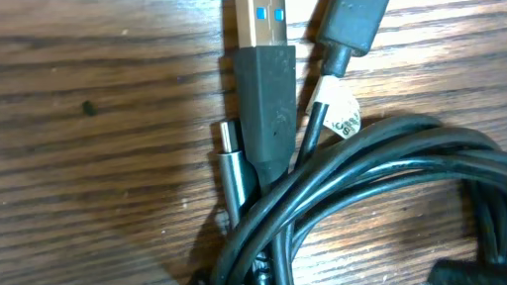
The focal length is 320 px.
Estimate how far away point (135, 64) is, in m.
0.072
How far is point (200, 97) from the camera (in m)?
0.077
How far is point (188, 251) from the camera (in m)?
0.092
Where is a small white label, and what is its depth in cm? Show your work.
Location: (342, 120)
Endpoints: (324, 125), (349, 90)
Span in the image = sqrt((349 - 324)^2 + (125 - 90)^2) = 43 px
Actual span ≈ 1.2 cm
Depth = focal length * actual span / span in the image = 320 * 1.2 / 43 = 8.9 cm
